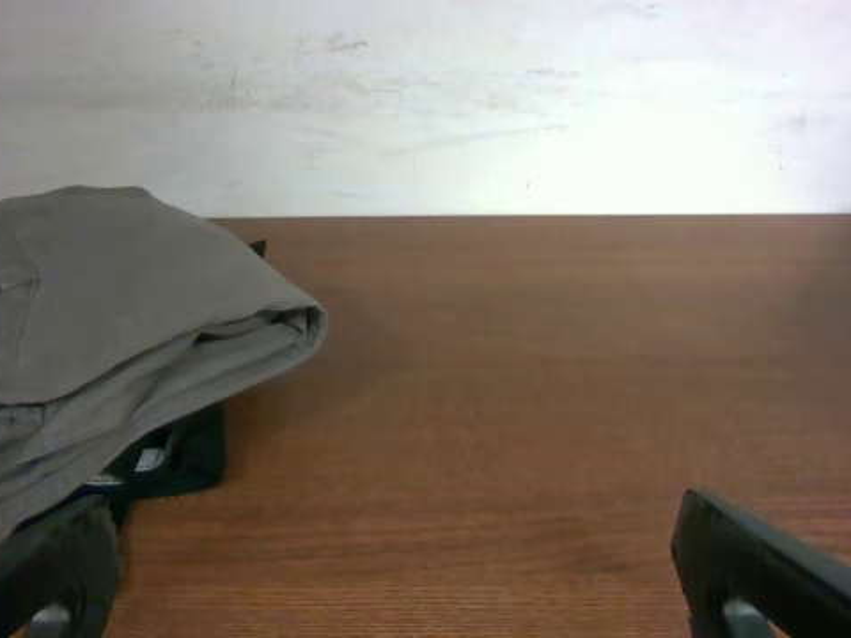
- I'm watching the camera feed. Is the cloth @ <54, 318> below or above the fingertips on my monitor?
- above
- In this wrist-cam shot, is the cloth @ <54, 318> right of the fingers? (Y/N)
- N
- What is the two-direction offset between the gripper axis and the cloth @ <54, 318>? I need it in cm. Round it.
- left: 18 cm; down: 6 cm
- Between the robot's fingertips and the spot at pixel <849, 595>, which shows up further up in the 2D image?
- the robot's fingertips
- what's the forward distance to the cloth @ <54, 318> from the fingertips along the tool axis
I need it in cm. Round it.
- 20 cm
